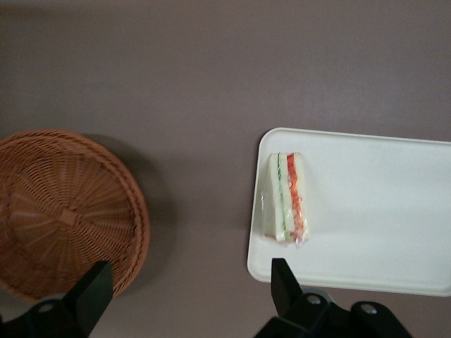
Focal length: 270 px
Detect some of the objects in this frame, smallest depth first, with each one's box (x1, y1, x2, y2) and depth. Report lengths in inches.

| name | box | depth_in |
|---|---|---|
| wrapped sandwich | [261, 153, 308, 244] | 14.7 |
| brown wicker basket | [0, 130, 150, 302] | 17.7 |
| white rectangular tray | [247, 128, 451, 296] | 18.2 |

